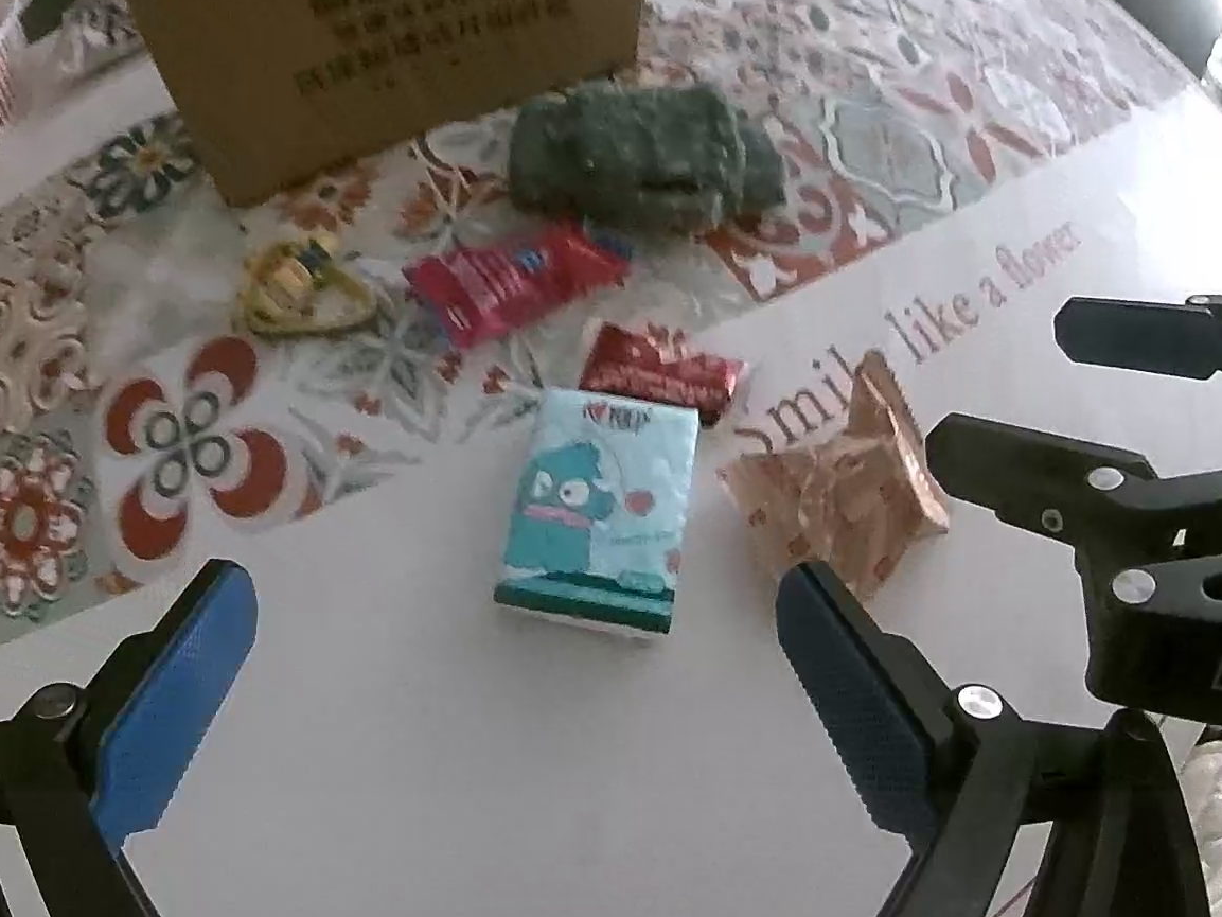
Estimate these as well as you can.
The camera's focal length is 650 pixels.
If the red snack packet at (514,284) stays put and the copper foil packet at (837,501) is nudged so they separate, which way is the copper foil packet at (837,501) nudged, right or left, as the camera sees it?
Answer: right
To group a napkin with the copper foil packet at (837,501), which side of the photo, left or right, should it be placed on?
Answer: right
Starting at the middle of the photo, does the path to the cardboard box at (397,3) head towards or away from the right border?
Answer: away from
